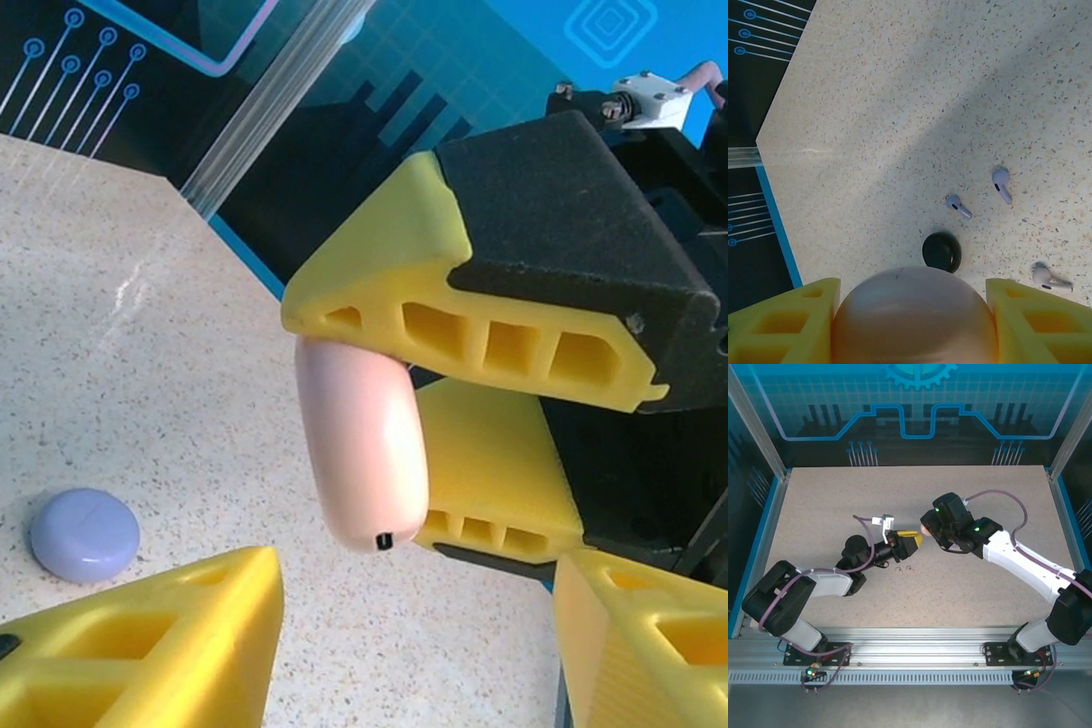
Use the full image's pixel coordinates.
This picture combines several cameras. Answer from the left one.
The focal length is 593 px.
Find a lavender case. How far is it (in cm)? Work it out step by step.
Location: (84, 534)
Edges: (84, 487), (84, 583)
Size in pixels = 583 − 487 = 96 px
True size ≈ 4.7 cm
Depth = focal length × true size / size in pixels = 593 × 4.7 / 96 = 29.0 cm
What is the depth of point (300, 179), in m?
0.756
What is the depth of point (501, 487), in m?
0.137
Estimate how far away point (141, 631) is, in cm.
7.1
